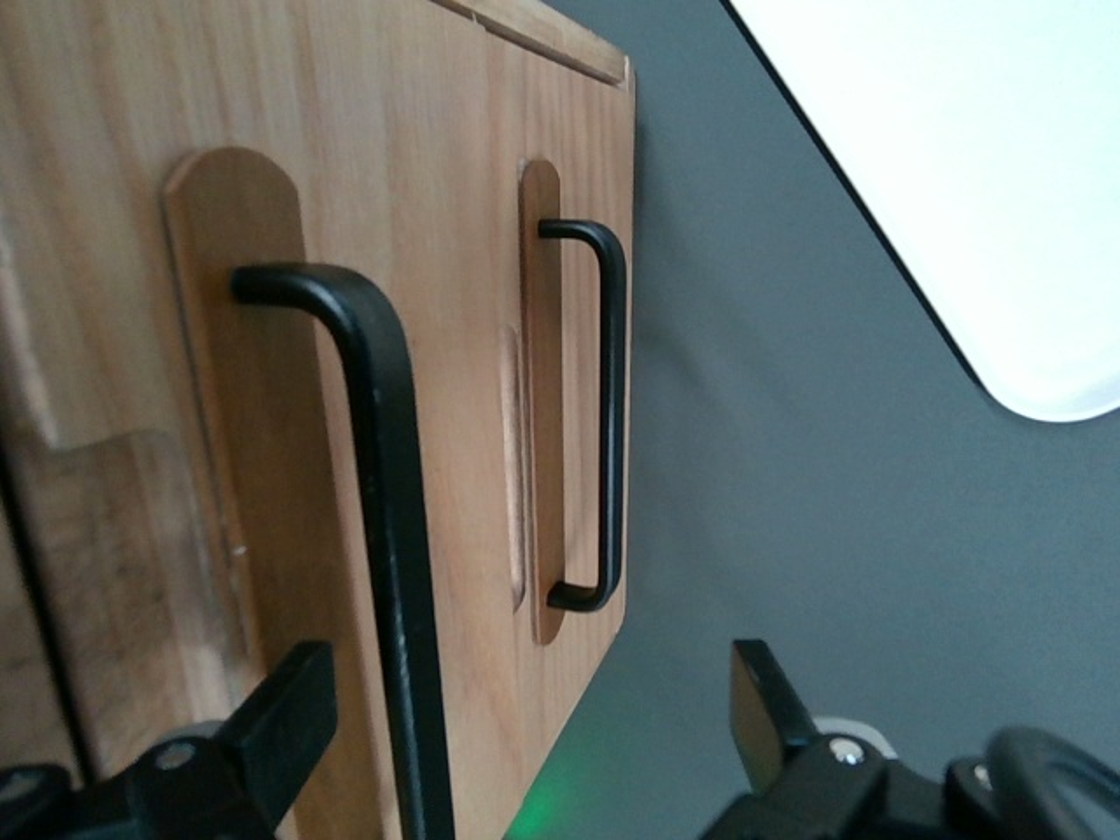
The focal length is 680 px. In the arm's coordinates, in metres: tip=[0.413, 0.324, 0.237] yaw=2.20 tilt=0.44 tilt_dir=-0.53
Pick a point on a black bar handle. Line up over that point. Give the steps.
Black bar handle: pixel (352, 307)
Where the gripper would land: (733, 388)
Offset right in the picture ≈ -0.017 m
Offset up in the picture ≈ 0.082 m
Picture right, in the arm's axes = (cos(yaw), sin(yaw)) = (cos(2.20), sin(2.20)) = (-0.589, 0.808)
Picture up, in the arm's axes = (-sin(yaw), cos(yaw)) = (-0.808, -0.589)
Move = offset right × picture right + offset up × picture up = -0.017 × (-0.589, 0.808) + 0.082 × (-0.808, -0.589) = (-0.056, -0.062) m
Goal = tip + move = (0.413, 0.324) + (-0.056, -0.062) = (0.357, 0.262) m
Length of the move = √((-0.056)² + (-0.062)²) = 0.084 m
Lined up before moving (within 0.02 m)? 0.084 ≥ 0.02, so no
